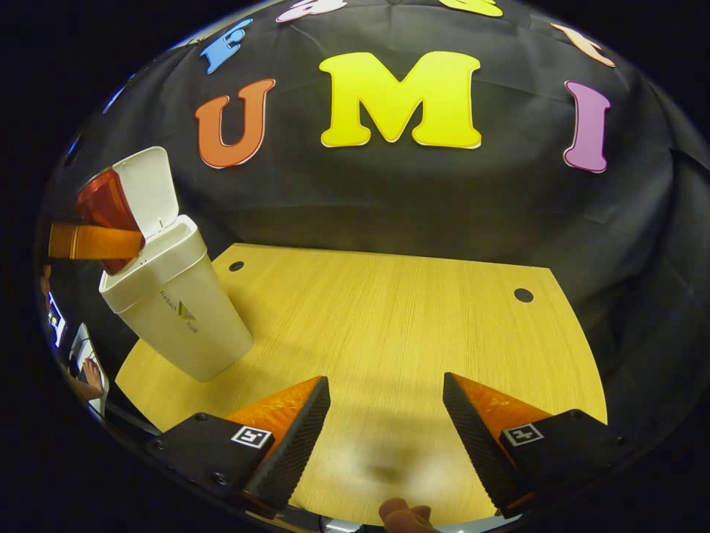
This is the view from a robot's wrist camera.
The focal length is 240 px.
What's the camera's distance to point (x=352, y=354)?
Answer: Point (x=352, y=354) lies at roughly 40.1 centimeters from the camera.
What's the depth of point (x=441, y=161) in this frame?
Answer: The distance from the camera to point (x=441, y=161) is 44.7 centimeters.
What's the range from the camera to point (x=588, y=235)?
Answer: From the viewpoint of this photo, point (x=588, y=235) is 40.2 centimeters away.
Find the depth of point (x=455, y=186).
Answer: The distance from the camera to point (x=455, y=186) comes out to 47.5 centimeters.
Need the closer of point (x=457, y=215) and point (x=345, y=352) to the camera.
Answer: Between point (x=457, y=215) and point (x=345, y=352), the one closer to the camera is point (x=345, y=352).
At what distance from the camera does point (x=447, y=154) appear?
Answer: The scene depth at point (x=447, y=154) is 43.1 centimeters.
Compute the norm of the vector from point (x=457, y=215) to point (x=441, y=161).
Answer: The distance separating point (x=457, y=215) and point (x=441, y=161) is roughly 15.7 centimeters.
